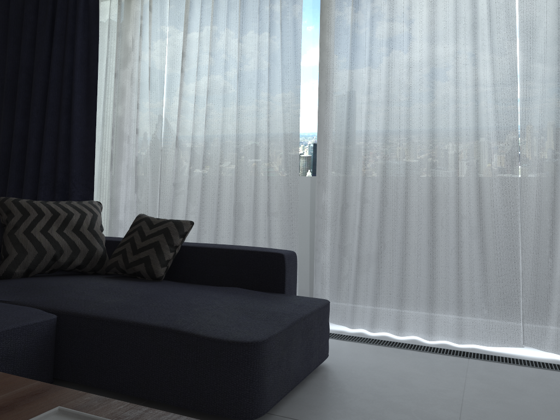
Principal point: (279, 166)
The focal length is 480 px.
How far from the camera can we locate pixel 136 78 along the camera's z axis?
12.4 feet

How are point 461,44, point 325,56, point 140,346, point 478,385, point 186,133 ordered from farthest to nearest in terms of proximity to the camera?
point 186,133, point 325,56, point 461,44, point 478,385, point 140,346

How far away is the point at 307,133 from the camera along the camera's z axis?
3.28 metres

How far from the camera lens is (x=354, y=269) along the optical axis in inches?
115

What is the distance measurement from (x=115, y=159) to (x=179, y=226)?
4.44ft

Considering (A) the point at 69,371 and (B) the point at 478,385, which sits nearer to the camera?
(A) the point at 69,371

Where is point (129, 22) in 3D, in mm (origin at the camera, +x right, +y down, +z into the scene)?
(-1208, -1165, 3887)

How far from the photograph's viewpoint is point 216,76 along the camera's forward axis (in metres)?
3.48

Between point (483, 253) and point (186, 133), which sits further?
point (186, 133)

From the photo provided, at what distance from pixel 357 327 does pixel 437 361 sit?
607 millimetres

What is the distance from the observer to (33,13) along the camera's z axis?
4192mm

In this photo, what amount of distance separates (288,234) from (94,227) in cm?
119

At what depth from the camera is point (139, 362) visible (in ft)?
5.73

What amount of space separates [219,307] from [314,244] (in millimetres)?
1303

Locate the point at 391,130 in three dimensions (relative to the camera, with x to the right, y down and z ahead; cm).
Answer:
(66, -21, 287)

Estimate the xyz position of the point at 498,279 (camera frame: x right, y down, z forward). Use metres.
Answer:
(1.18, 0.61, 2.61)

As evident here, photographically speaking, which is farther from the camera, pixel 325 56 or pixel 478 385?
pixel 325 56

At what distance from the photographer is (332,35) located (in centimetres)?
310

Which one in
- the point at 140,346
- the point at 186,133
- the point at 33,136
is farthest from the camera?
the point at 33,136

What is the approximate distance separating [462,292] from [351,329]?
2.31 feet

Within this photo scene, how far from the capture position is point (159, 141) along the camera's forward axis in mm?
3636

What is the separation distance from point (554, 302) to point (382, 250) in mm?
909

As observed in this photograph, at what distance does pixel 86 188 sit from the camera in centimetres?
382
